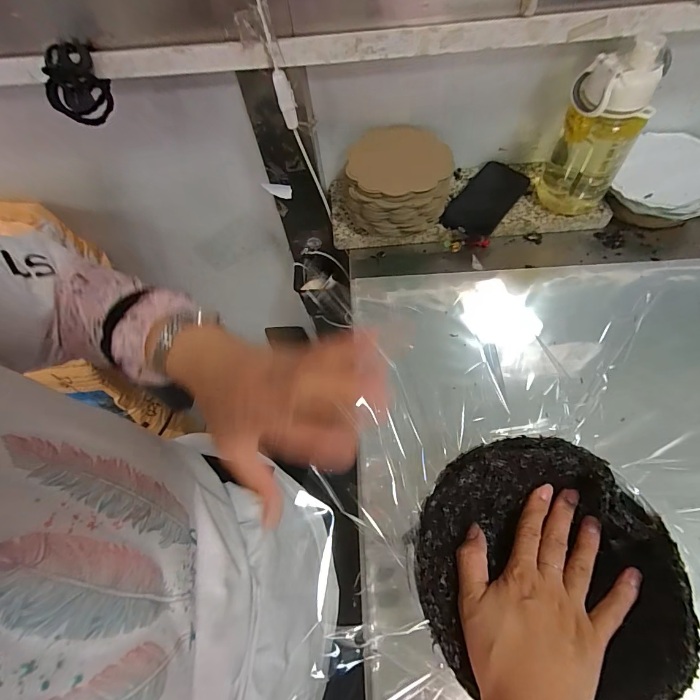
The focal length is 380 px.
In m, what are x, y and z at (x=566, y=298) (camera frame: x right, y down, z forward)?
(0.320, -0.075, 0.546)

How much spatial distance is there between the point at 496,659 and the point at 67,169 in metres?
0.784

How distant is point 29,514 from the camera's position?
7.62 inches

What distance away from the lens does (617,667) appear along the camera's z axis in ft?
0.798

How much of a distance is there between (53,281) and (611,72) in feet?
1.951

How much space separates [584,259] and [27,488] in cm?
64.2

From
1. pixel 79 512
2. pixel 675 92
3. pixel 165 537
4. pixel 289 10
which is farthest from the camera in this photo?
pixel 675 92

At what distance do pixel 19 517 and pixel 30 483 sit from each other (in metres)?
0.018

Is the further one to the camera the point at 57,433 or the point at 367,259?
the point at 367,259

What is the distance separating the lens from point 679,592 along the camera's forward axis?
25.2 centimetres

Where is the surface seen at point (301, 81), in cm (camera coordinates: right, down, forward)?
(-5.4, -31.0, 45.8)

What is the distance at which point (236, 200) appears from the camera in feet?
2.106

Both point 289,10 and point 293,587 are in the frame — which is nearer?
point 293,587

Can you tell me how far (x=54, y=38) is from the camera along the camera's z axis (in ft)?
1.394

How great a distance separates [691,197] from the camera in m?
0.506

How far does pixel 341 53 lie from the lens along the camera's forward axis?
42.1 centimetres

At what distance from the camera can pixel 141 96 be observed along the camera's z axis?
507 mm

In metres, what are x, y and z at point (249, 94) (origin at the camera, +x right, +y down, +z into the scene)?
(-0.117, -0.303, 0.472)

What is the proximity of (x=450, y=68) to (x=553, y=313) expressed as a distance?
35.5cm

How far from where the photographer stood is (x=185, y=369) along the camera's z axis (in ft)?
0.977

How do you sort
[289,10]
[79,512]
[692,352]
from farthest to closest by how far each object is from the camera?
1. [692,352]
2. [289,10]
3. [79,512]

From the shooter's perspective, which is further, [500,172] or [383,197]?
[500,172]

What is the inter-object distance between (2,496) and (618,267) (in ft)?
2.201
